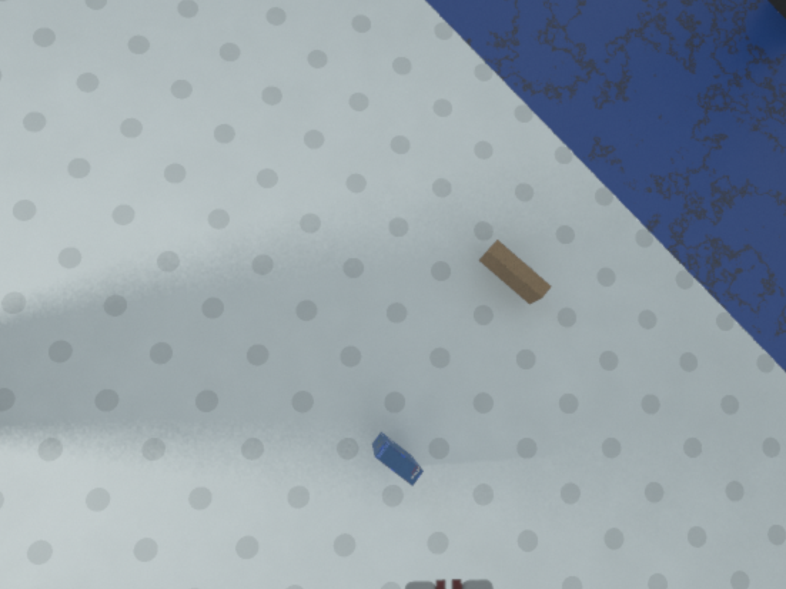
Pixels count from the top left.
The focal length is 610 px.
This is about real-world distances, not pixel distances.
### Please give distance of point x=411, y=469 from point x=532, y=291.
About 0.19 m.

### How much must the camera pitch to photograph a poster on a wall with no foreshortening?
About 81°.

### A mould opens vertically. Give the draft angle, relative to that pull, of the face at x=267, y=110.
About 90°.

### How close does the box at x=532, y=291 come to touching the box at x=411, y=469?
About 0.18 m.

